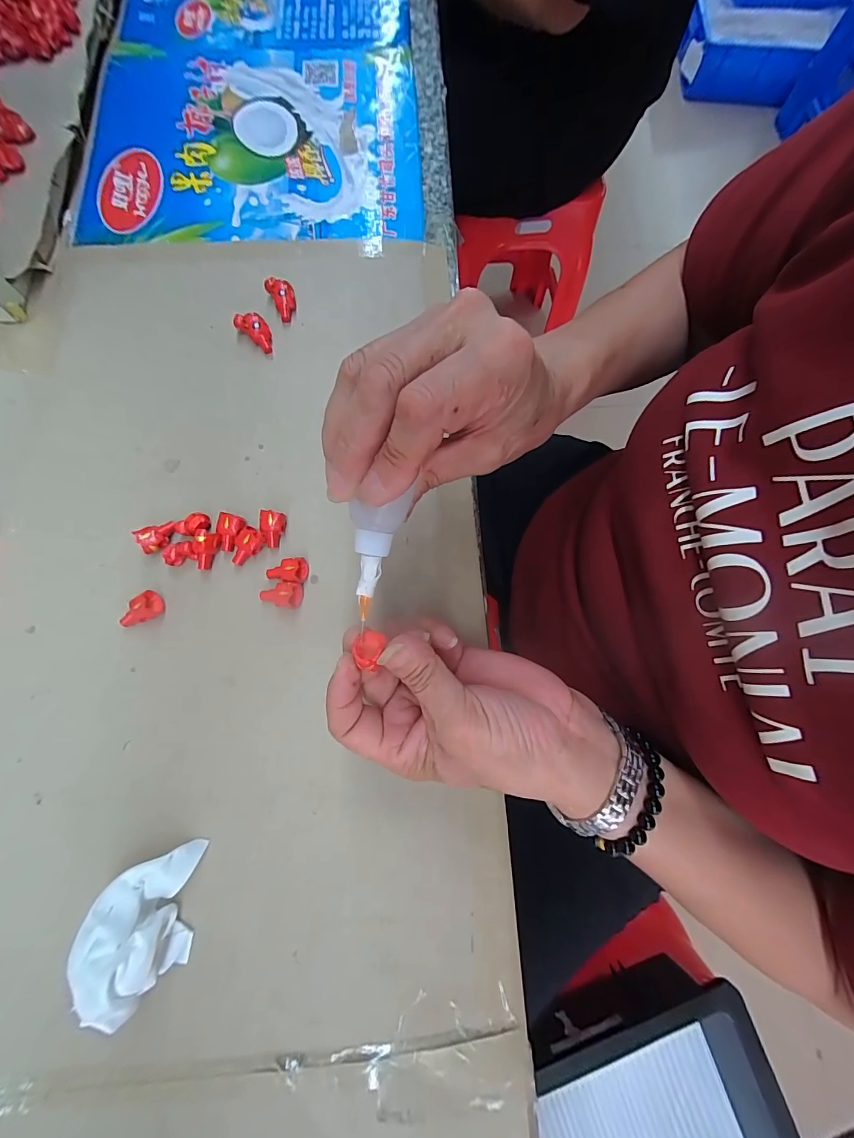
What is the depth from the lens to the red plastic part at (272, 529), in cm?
27.3
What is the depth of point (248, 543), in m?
0.264
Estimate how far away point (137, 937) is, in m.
0.183
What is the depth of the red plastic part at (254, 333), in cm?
31.1
